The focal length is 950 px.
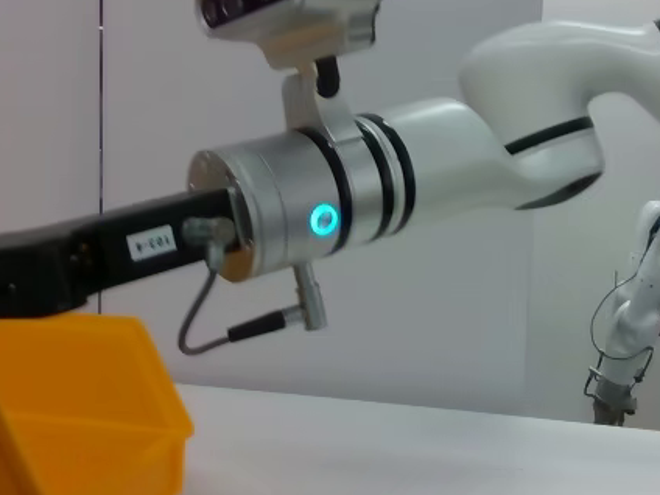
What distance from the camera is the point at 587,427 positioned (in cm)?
77.2

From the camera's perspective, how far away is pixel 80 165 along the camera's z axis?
885 millimetres

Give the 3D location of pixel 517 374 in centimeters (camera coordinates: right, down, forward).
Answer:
(16.6, 11.3, 83.7)

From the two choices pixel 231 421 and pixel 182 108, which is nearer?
pixel 231 421

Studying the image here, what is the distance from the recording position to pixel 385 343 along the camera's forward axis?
0.86 m

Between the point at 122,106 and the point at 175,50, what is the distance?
73mm

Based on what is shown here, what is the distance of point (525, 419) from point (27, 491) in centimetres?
47.8

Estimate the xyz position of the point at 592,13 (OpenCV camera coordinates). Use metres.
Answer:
(0.703, -0.630, 2.518)

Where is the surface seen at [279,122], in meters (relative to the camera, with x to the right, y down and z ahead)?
(-0.046, -0.115, 0.867)

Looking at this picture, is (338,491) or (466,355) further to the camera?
(466,355)

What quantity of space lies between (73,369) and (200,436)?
199mm

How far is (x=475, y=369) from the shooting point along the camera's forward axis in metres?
0.84

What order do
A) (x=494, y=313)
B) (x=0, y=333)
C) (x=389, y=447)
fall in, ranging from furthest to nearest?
1. (x=494, y=313)
2. (x=389, y=447)
3. (x=0, y=333)

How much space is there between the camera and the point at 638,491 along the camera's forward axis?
632 mm

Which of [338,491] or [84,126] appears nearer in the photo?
[338,491]

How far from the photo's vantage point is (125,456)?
1.778 feet

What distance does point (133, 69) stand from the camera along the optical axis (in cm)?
89.0

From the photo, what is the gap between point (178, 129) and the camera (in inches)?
34.91

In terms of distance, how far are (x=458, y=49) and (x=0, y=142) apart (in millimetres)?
415

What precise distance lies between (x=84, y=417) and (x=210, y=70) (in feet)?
1.36

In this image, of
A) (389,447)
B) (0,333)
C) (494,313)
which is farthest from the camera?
(494,313)

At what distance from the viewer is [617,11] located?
8.217ft

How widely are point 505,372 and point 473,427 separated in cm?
8.9
